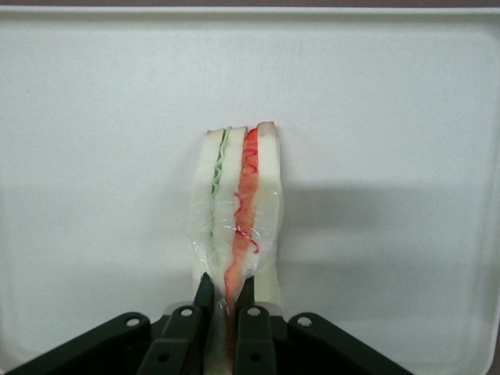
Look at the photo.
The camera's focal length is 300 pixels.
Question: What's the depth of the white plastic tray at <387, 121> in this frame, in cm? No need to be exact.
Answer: 20 cm.

